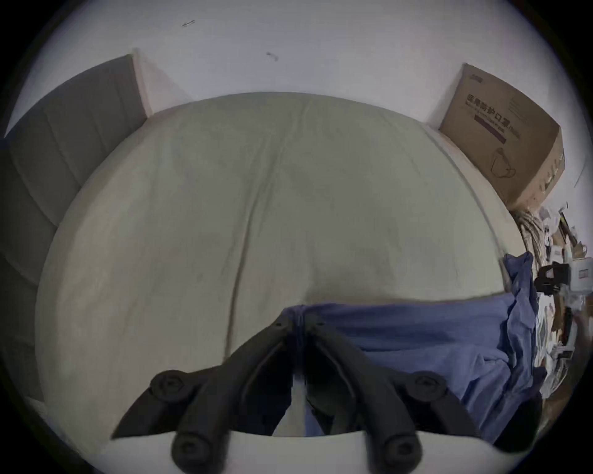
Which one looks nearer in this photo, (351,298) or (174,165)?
(351,298)

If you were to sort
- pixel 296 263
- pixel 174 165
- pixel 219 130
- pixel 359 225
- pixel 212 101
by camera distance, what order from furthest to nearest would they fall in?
pixel 212 101
pixel 219 130
pixel 174 165
pixel 359 225
pixel 296 263

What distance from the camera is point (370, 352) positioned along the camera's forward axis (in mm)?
125

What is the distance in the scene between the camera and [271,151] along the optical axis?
264 millimetres

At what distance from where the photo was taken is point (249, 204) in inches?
7.78

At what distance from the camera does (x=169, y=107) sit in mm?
508

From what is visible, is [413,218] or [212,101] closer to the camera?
[413,218]

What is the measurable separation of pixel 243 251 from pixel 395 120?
71.2cm

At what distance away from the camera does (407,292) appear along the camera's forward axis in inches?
6.04

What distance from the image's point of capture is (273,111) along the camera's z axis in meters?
0.388

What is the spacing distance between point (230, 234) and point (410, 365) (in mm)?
224

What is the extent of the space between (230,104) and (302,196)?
0.503 meters

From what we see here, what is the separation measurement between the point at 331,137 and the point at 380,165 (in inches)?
4.57

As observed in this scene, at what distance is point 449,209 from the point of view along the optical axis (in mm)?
238

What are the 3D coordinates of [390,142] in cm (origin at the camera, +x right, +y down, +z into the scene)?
(23.0, -23.4, 34.9)

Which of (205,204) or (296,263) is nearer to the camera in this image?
(296,263)

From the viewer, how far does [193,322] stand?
0.405 feet

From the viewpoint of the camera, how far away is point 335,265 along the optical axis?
16.5 centimetres

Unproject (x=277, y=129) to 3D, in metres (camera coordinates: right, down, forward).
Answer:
(-0.040, -0.226, 0.318)

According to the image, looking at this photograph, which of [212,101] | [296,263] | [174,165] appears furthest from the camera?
[212,101]

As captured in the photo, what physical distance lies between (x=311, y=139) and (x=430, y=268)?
0.949 ft

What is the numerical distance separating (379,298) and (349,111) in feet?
1.824

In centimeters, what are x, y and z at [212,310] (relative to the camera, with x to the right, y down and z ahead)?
(-7.3, 6.3, 13.2)
